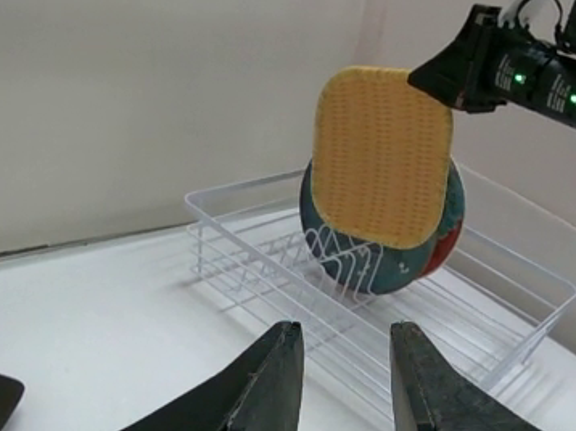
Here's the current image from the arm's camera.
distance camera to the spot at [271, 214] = 1.001 m.
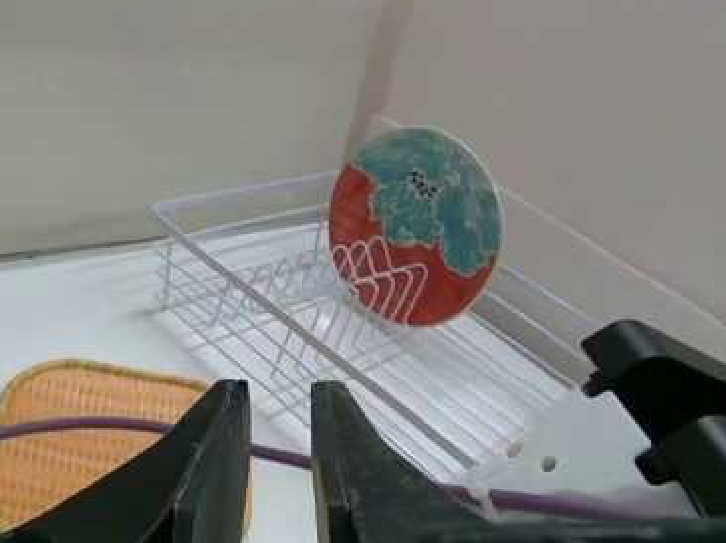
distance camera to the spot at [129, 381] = 0.640 m.
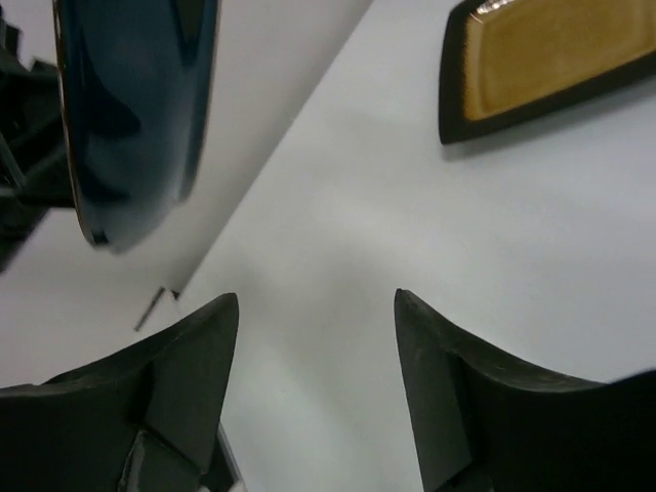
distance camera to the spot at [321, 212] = 0.489 m.
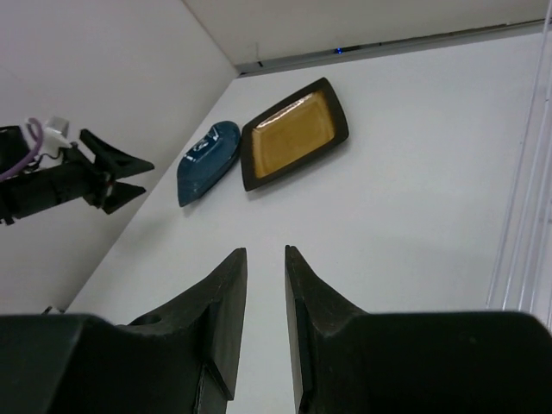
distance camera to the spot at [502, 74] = 0.438 m.
